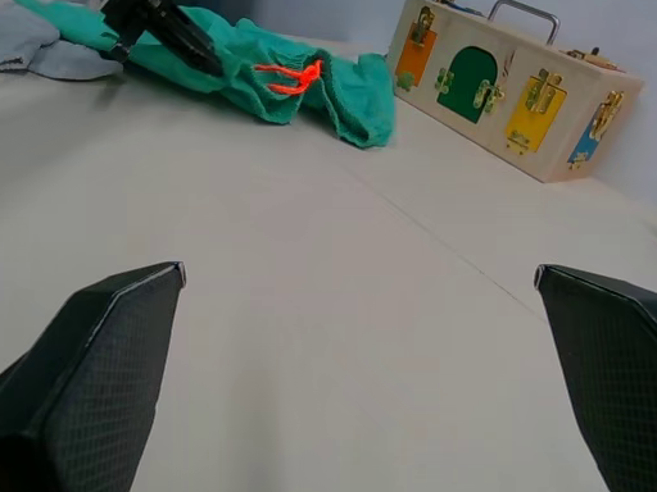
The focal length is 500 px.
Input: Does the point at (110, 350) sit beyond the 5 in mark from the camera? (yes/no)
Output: no
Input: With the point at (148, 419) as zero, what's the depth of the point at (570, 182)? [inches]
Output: The gap is 20.9 in.
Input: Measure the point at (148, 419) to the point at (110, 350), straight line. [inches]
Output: They're about 0.8 in apart.
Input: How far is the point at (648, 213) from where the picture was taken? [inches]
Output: It's about 23.2 in away.
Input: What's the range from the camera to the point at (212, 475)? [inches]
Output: Approximately 6.8 in.
